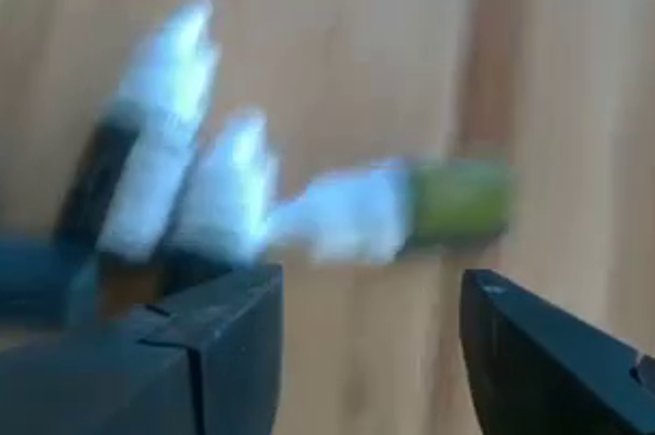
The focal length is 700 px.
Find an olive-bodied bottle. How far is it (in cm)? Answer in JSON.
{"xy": [423, 199], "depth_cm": 14.2}
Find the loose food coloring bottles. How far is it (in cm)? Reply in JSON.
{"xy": [130, 199], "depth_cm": 12.2}
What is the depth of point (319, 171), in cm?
14.9
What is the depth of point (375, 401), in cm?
14.6
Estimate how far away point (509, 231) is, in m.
0.159
